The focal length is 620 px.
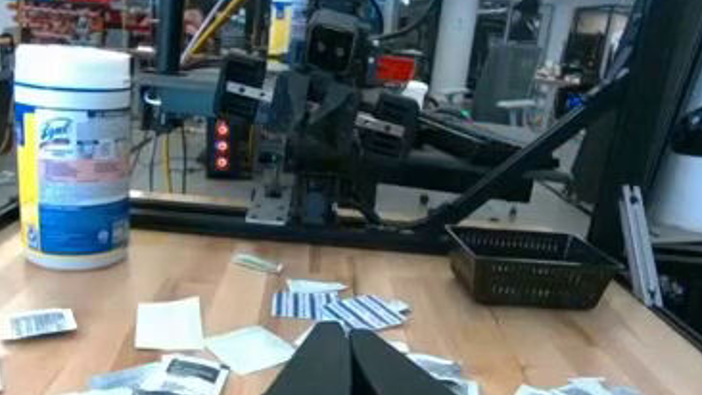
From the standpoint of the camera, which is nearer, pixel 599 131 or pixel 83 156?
pixel 83 156

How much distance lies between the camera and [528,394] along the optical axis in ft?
1.240

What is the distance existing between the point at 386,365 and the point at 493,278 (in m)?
0.413

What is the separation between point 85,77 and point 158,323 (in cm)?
20.4

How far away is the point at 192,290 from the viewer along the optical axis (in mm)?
441

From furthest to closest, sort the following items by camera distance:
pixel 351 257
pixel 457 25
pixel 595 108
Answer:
pixel 457 25 → pixel 595 108 → pixel 351 257

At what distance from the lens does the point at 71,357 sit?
344 millimetres

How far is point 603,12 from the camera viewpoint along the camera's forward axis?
3.463 m

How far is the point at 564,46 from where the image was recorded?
358.1 centimetres

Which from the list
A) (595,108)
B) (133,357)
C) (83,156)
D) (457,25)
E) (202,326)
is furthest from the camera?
(457,25)

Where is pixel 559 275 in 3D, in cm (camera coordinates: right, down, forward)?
(16.1, 6.1, 49.6)

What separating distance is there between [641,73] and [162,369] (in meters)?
0.574

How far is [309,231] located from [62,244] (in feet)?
0.744

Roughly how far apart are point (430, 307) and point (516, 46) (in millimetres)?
2993

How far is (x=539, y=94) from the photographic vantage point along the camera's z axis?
3354 mm

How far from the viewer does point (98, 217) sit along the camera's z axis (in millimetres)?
470

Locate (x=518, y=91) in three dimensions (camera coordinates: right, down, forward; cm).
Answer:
(83.0, -52.6, 324.5)

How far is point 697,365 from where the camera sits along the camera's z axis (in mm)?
448

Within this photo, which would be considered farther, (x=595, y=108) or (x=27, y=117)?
(x=595, y=108)

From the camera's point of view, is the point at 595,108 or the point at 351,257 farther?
the point at 595,108

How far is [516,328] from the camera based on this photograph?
0.461m

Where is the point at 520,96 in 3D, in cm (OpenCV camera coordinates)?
(84.1, -49.8, 324.8)

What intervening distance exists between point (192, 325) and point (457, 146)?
0.450m
